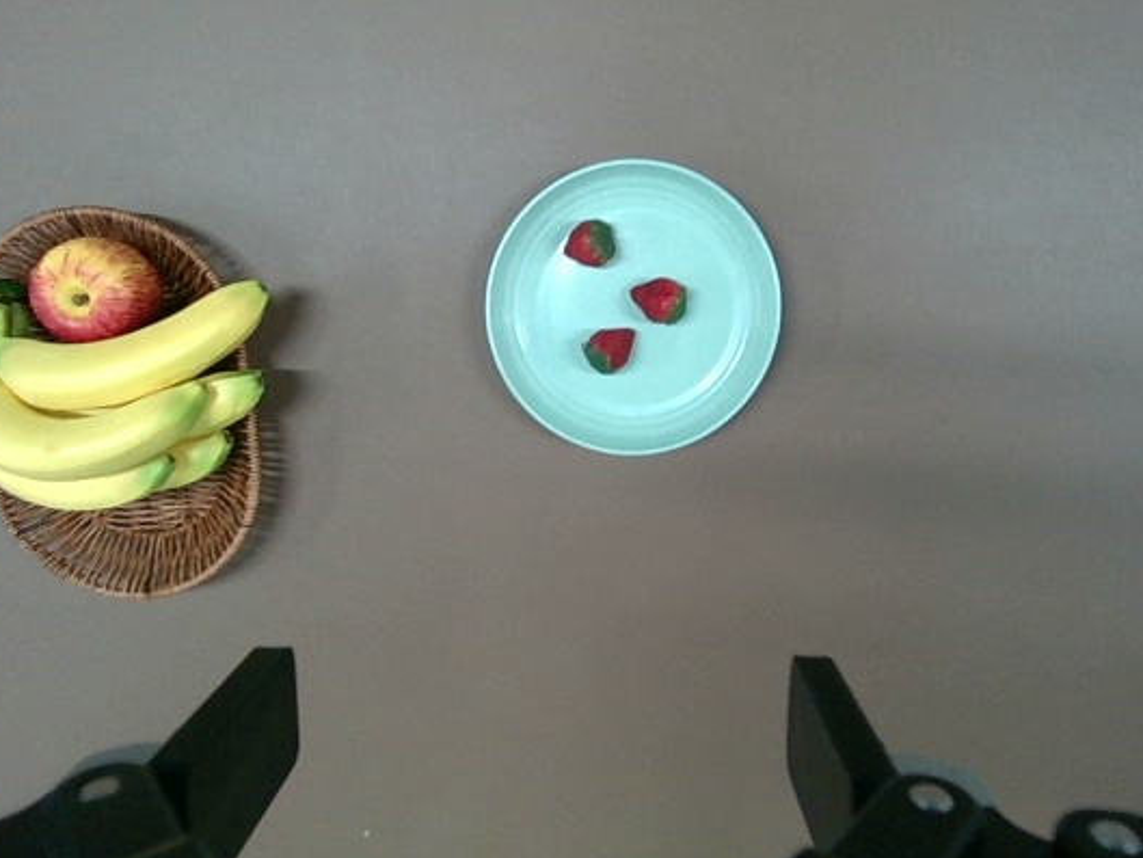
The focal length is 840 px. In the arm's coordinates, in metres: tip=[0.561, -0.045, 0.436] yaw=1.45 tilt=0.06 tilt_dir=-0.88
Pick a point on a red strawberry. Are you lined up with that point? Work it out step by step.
Red strawberry: at (593, 238)
Where the gripper would land: (606, 397)
Gap right in the picture ≈ -0.006 m
Gap up in the picture ≈ 0.109 m
Picture right, in the arm's axes = (cos(yaw), sin(yaw)) = (cos(1.45), sin(1.45)) = (0.121, 0.993)
Picture up, in the arm's axes = (-sin(yaw), cos(yaw)) = (-0.993, 0.121)
Move = gap right × picture right + gap up × picture up = -0.006 × (0.121, 0.993) + 0.109 × (-0.993, 0.121) = (-0.109, 0.007) m
Target = tip + move = (0.561, -0.045) + (-0.109, 0.007) = (0.452, -0.038) m
Distance to move = √((-0.109)² + 0.007²) = 0.109 m
Lined up (within 0.02 m)? 0.109 ≥ 0.02, so no
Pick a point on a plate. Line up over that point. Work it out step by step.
Plate: at (692, 372)
Where the gripper would land: (606, 397)
Gap right in the picture ≈ 0.060 m
Gap up in the picture ≈ 0.017 m
Picture right, in the arm's axes = (cos(yaw), sin(yaw)) = (cos(1.45), sin(1.45)) = (0.121, 0.993)
Picture up, in the arm's axes = (-sin(yaw), cos(yaw)) = (-0.993, 0.121)
Move = gap right × picture right + gap up × picture up = 0.060 × (0.121, 0.993) + 0.017 × (-0.993, 0.121) = (-0.010, 0.062) m
Target = tip + move = (0.561, -0.045) + (-0.010, 0.062) = (0.551, 0.017) m
Distance to move = √((-0.010)² + 0.062²) = 0.063 m
Lined up already (within 0.02 m)? 0.063 ≥ 0.02, so no
